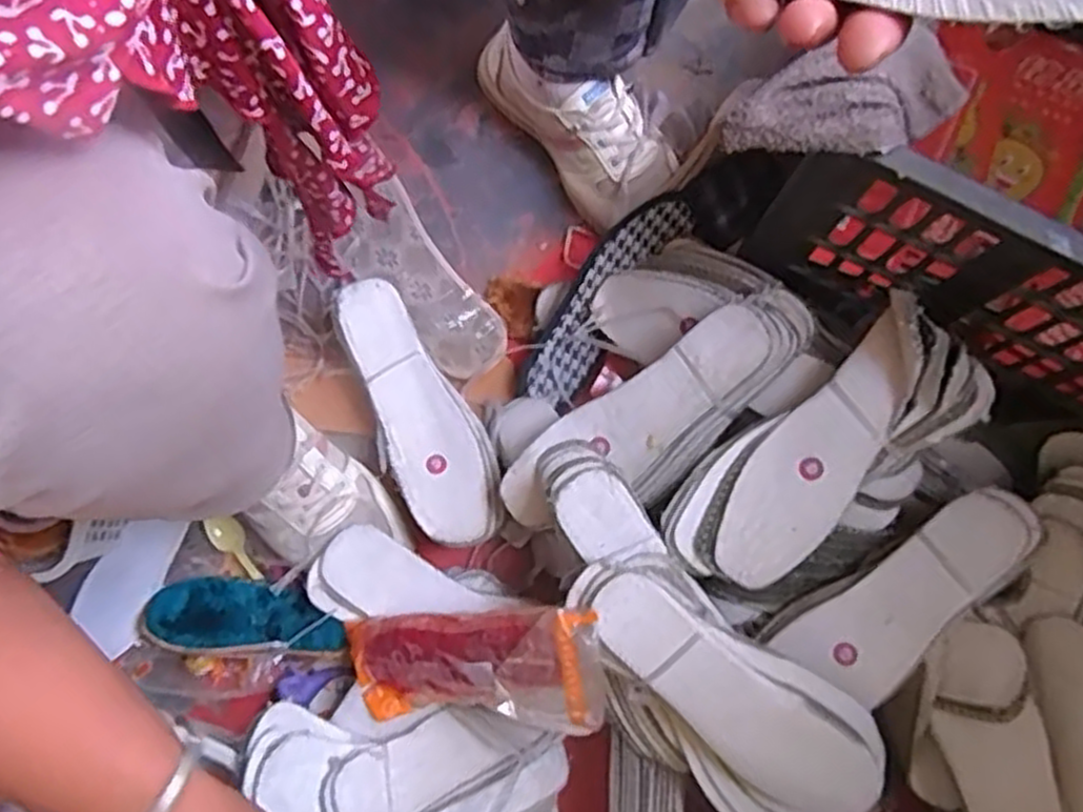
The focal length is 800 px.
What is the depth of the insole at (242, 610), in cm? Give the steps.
Opposite edges: (138, 620), (341, 621)
True span ≈ 15.4 cm
Span in pixels = √((341 − 138)² + (621 − 620)²) = 203 px
Distance from the camera = focal length × true span / span in pixels = 800 × 15.4 / 203 = 60.7 cm
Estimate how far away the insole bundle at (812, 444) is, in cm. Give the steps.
Opposite edges: (695, 576), (958, 340)
True span ≈ 23.5 cm
Span in pixels = √((958 − 695)² + (576 − 340)²) = 353 px
Distance from the camera = focal length × true span / span in pixels = 800 × 23.5 / 353 = 53.3 cm
